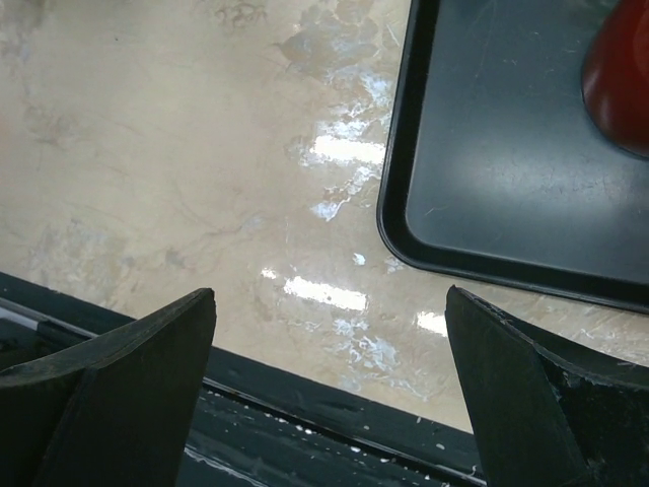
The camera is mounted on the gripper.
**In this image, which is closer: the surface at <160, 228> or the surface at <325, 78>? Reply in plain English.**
The surface at <325, 78>.

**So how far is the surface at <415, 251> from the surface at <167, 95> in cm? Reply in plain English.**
That's roughly 27.4 centimetres.

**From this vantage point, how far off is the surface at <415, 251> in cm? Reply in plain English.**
Around 28.3 centimetres.

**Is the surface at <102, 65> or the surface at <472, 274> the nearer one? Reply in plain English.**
The surface at <472, 274> sits closer.

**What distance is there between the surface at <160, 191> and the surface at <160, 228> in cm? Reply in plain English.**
Looks like 3.6 centimetres.

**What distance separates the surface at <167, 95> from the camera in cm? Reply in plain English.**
37.3 centimetres, roughly.

